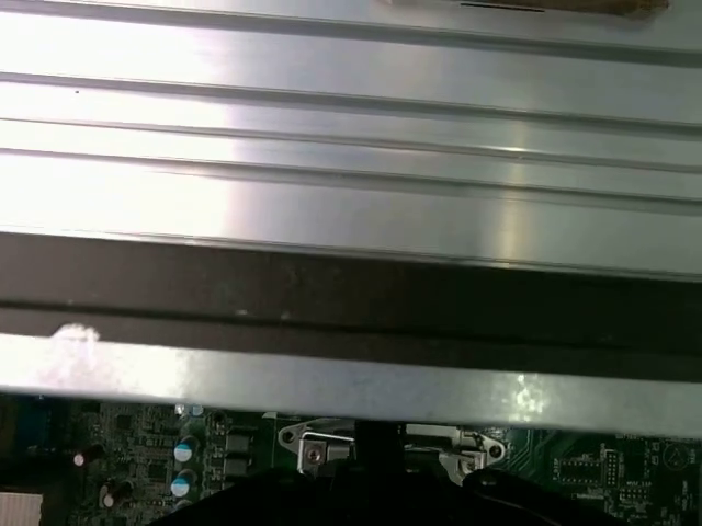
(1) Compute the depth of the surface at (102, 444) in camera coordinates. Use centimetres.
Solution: Close to 19.7 cm.
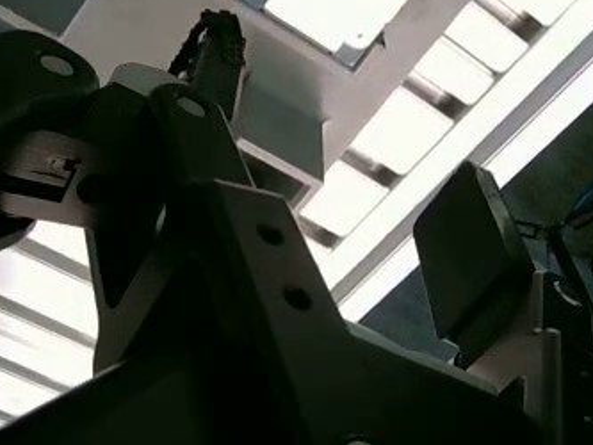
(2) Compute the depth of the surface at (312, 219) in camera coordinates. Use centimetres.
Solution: Close to 30.2 cm.
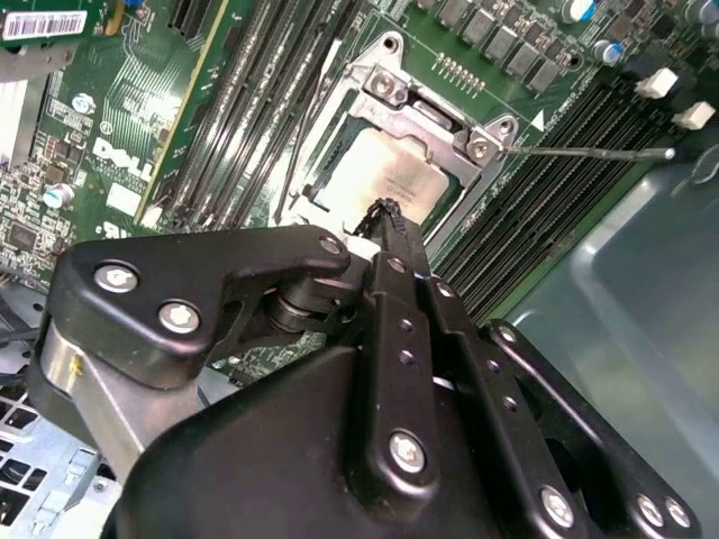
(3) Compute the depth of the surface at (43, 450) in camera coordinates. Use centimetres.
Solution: Close to 23.3 cm.
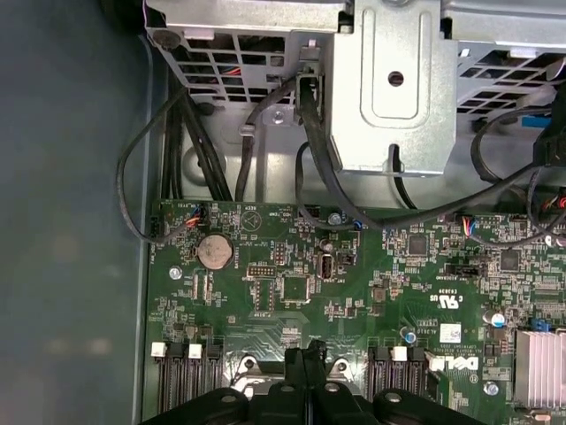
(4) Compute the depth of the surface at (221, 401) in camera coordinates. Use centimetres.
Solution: Close to 9.9 cm.
